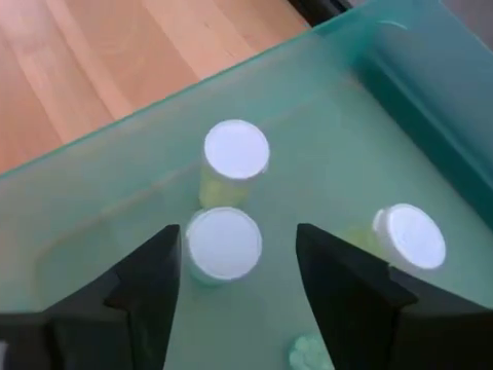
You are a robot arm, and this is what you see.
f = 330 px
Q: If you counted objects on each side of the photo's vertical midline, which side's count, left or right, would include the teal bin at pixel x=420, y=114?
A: right
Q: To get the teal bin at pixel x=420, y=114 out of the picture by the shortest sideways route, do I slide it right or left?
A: right
